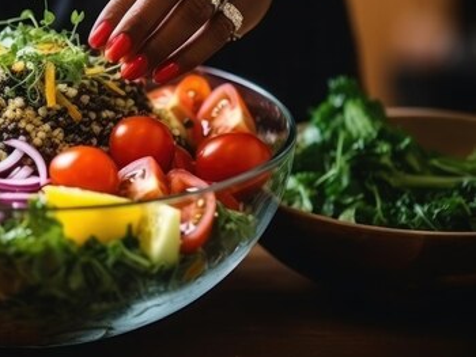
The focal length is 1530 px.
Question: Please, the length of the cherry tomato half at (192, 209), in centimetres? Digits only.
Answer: 3.9

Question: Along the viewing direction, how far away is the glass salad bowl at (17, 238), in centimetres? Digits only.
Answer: 73.3

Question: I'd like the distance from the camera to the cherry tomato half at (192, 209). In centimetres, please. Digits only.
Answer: 75.9

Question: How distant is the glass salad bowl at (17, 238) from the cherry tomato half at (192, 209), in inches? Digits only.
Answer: 3.6

